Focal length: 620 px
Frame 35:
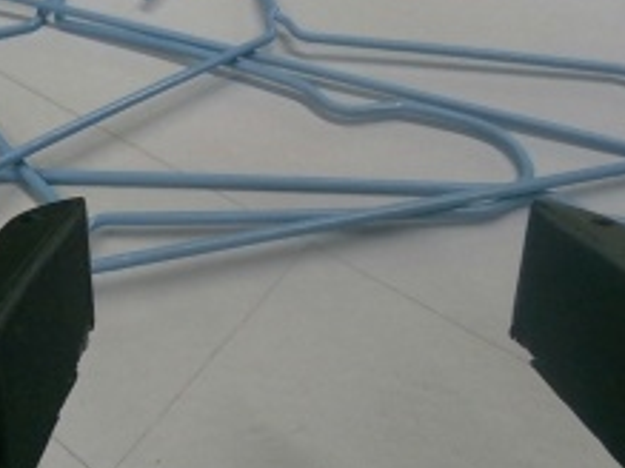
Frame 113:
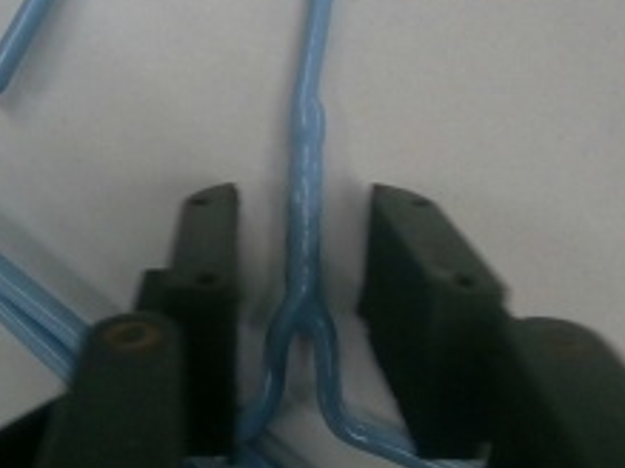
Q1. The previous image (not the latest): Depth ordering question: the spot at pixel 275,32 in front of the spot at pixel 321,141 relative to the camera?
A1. no

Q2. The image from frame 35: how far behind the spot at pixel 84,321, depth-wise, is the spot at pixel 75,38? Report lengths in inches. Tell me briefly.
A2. Looks like 7.0 inches.

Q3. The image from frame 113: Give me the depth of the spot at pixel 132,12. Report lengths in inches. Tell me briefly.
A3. About 4.2 inches from the camera.

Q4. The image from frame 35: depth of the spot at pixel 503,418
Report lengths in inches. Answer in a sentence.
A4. The spot at pixel 503,418 sits about 6.6 inches away.

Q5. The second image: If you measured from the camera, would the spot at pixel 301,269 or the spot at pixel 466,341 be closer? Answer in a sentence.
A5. The spot at pixel 466,341 is nearer the lens.

